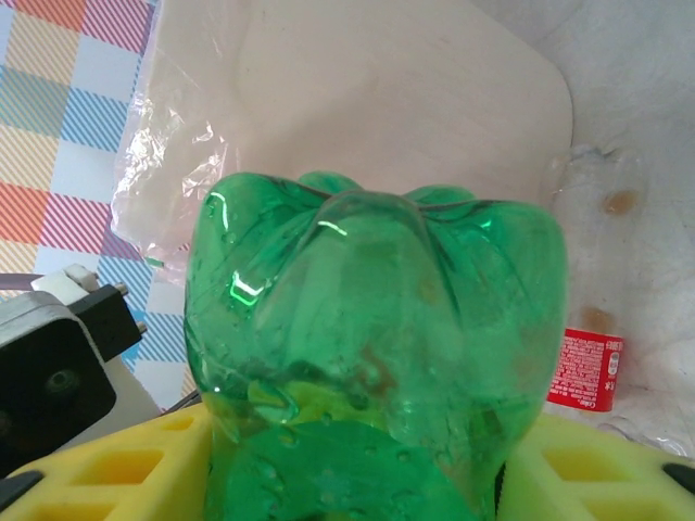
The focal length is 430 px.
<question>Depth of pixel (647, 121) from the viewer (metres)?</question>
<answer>0.29 metres</answer>
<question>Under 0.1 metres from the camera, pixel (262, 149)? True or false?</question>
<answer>false</answer>
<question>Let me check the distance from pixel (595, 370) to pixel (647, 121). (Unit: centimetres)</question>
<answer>17 centimetres</answer>
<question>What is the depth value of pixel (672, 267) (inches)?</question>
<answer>10 inches</answer>
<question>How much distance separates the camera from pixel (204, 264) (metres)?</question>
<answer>0.07 metres</answer>
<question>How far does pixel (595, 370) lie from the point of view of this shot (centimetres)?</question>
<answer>25 centimetres</answer>
